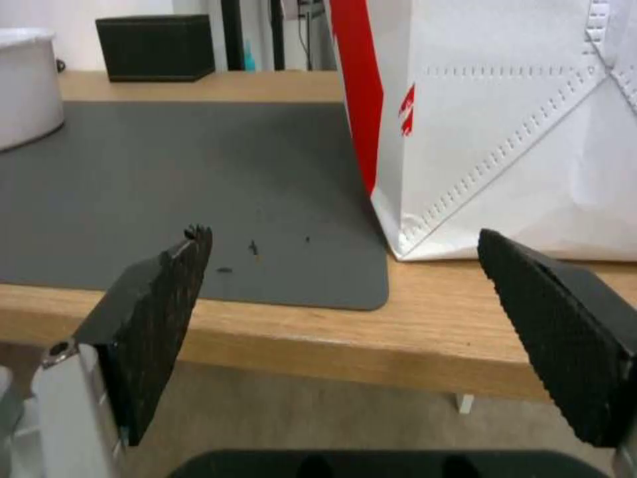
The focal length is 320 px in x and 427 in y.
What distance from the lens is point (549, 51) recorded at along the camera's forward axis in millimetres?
192

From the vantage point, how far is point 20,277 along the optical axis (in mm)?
253

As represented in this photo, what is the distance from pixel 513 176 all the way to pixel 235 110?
1.458ft

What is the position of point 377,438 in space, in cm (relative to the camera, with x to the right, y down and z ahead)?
(19.0, 48.8, 104.6)

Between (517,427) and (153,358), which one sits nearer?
(153,358)

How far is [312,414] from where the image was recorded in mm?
1113

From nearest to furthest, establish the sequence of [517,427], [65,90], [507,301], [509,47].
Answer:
[507,301], [509,47], [65,90], [517,427]

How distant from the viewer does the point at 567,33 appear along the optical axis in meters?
0.19

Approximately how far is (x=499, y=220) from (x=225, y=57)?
99.4 cm

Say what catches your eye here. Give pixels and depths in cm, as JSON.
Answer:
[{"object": "bag", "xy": [518, 132], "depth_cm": 21.1}]

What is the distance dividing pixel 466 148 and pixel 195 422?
3.771ft

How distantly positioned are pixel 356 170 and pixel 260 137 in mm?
157

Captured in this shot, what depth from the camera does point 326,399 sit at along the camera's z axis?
1150mm

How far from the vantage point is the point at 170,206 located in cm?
32.2

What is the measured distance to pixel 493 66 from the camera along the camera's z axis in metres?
0.20

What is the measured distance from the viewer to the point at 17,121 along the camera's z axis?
1.352 feet

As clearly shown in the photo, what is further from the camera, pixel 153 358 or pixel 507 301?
pixel 507 301

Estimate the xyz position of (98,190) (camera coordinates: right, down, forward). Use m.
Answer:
(-0.241, -0.039, 0.348)
